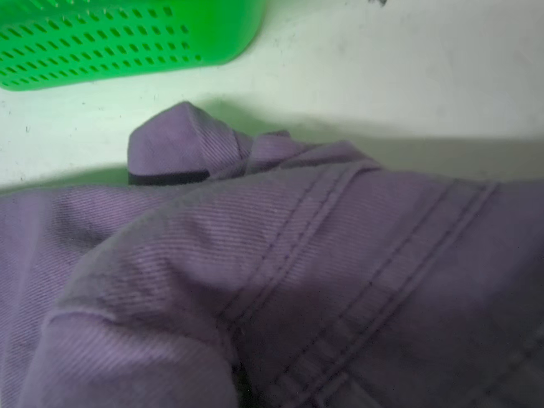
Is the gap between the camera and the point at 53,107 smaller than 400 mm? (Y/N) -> Y.
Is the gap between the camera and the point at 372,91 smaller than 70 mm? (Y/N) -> N.
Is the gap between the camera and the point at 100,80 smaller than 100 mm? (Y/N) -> N.
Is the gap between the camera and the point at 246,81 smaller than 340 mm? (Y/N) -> Y.
